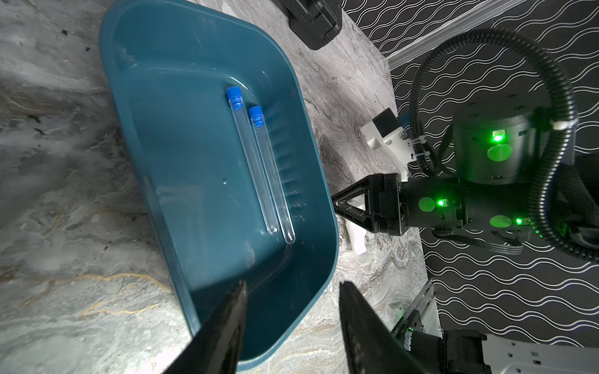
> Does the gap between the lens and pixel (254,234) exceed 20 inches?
No.
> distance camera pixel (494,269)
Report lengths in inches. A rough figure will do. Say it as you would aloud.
Twenty-three inches.
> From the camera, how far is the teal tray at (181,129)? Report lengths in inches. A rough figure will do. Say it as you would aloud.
Eight inches.
